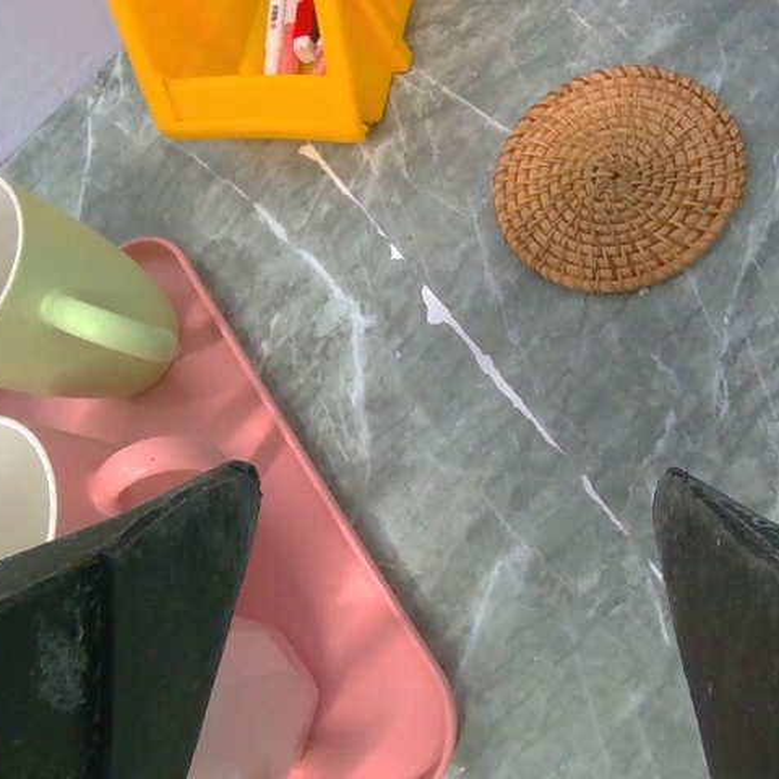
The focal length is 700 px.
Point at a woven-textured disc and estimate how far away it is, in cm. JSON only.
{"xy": [617, 185], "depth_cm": 29.9}
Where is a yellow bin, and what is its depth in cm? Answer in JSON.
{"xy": [192, 41], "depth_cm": 35.6}
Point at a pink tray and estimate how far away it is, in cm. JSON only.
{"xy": [317, 593], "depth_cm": 29.7}
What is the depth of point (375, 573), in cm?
28.2
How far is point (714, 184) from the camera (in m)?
0.29
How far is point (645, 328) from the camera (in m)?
0.29
